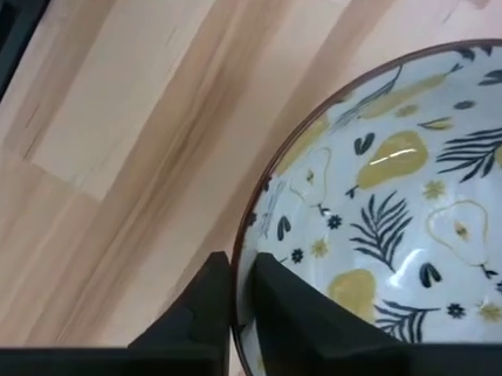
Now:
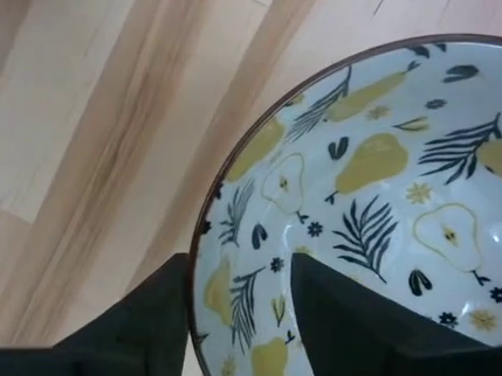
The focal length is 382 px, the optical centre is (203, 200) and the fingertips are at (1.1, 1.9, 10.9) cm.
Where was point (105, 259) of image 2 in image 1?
[168, 240]
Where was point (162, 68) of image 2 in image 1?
[236, 63]
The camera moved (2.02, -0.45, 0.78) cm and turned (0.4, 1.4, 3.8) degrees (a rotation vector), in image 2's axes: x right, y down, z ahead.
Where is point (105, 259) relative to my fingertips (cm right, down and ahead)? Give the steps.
In image 1: (168, 240)
Lens distortion: small
Without the rotation = (168, 240) rotated by (-0.4, -1.4, -3.8) degrees = (161, 245)
Shift in x = 161 - 105 = 56 px
Pixels from centre = 161 - 203 = -42 px
Depth = (focal length · move right - pixels from centre · move ahead) / shift = (382 · 2.02 - (-42) · 0.78) / 56 = (771.64 - (-32.76)) / 56 = 804.4 / 56 = 14.4 cm
Right of the camera = (x - centre x) · depth / focal length = (105 - 203) · 14.4 / 382 = -3.7 cm
Down from the camera = (y - centre y) · depth / focal length = (259 - 200) · 14.4 / 382 = 2.2 cm
Offset = (right, down, depth) - fingertips = (-3.7, 2.2, 14.4) - (1.1, 1.9, 10.9) = (-4.8, 0.3, 3.5) cm
Between the fingers? no
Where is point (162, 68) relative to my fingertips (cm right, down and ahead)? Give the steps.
In image 1: (236, 63)
Lens distortion: small
Without the rotation = (236, 63) rotated by (-0.4, -1.4, -3.8) degrees = (218, 65)
Shift in x = 218 - 162 = 56 px
Pixels from centre = 218 - 203 = 15 px
Depth = (focal length · move right - pixels from centre · move ahead) / shift = (382 · 2.02 - 15 · 0.78) / 56 = (771.64 - 11.7) / 56 = 759.94 / 56 = 13.6 cm
Right of the camera = (x - centre x) · depth / focal length = (162 - 203) · 13.6 / 382 = -1.5 cm
Down from the camera = (y - centre y) · depth / focal length = (68 - 200) · 13.6 / 382 = -4.7 cm
Offset = (right, down, depth) - fingertips = (-1.5, -4.7, 13.6) - (1.1, 1.9, 10.9) = (-2.6, -6.6, 2.7) cm
Between the fingers? no
